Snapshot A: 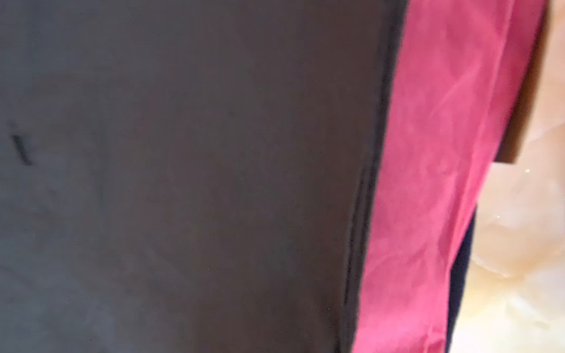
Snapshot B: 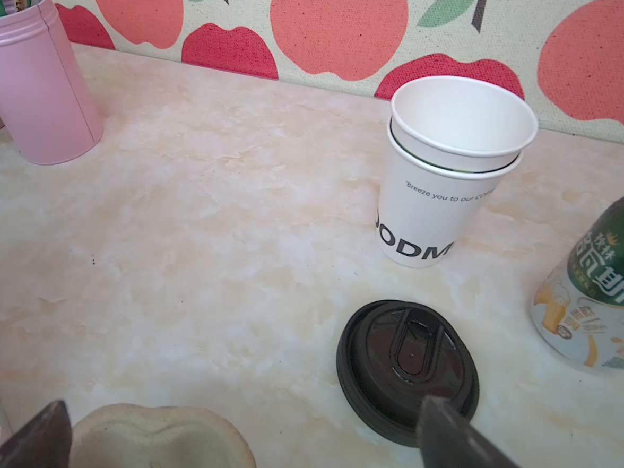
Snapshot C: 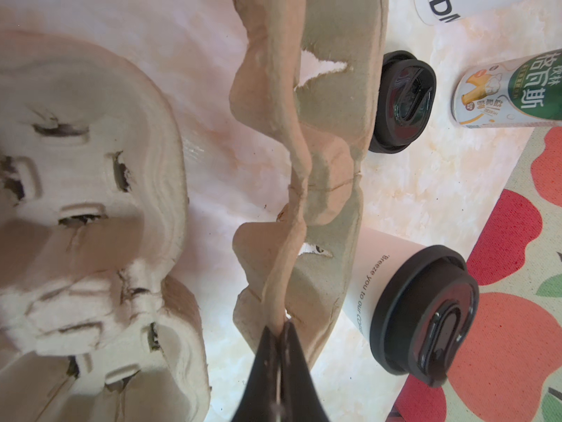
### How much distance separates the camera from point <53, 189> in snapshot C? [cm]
I'd estimate 11.7 cm.

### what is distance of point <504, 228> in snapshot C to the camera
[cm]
44.0 cm.

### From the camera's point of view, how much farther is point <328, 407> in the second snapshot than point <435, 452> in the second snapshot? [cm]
Estimated 16.1 cm.

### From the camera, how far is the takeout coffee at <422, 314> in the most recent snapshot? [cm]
Close to 14.0 cm.

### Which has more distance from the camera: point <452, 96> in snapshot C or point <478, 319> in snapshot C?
I think point <478, 319> in snapshot C.

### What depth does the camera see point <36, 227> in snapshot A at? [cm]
Close to 12.9 cm.

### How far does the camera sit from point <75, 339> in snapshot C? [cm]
I'd say 10.5 cm.

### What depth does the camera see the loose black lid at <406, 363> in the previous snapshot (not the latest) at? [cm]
It's 25.4 cm away.

